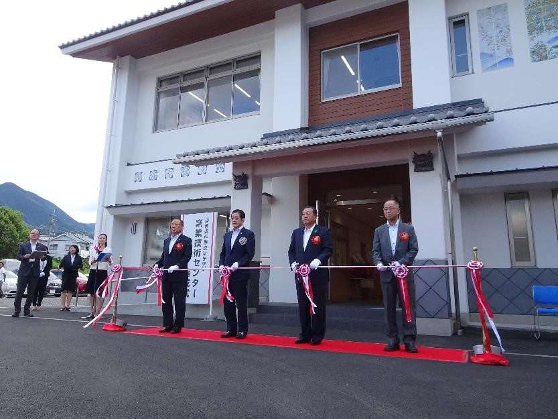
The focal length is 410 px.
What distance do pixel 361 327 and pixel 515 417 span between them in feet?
13.4

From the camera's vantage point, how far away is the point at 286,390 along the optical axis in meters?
2.71

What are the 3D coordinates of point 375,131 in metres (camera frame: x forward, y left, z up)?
(6.10, -1.43, 1.15)

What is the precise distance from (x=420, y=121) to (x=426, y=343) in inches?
119

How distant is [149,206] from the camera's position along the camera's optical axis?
32.9 ft

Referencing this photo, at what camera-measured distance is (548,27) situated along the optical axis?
7.11 m

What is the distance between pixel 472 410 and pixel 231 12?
9.39 meters

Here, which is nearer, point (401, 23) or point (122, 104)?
point (401, 23)

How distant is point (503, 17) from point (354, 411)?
25.8ft

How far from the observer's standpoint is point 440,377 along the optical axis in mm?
3125

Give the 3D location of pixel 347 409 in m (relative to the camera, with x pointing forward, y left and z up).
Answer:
(2.35, -0.39, -1.14)

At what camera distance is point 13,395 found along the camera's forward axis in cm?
252

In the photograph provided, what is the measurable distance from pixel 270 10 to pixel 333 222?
5.05m

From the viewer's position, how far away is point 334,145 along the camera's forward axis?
6598mm

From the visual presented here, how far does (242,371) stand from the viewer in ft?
10.6

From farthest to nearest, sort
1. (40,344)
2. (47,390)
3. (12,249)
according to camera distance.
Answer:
(12,249) > (40,344) > (47,390)

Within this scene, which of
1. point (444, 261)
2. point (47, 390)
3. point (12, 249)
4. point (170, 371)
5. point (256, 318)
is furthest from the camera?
point (12, 249)

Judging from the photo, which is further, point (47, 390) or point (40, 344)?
point (40, 344)

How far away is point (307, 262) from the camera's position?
5031mm

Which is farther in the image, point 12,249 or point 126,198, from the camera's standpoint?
point 12,249

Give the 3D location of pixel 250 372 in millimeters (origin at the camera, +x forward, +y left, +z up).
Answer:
(3207, 220, -1270)

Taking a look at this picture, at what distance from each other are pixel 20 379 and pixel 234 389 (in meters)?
1.53

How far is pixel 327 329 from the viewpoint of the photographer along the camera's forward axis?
6.34 meters
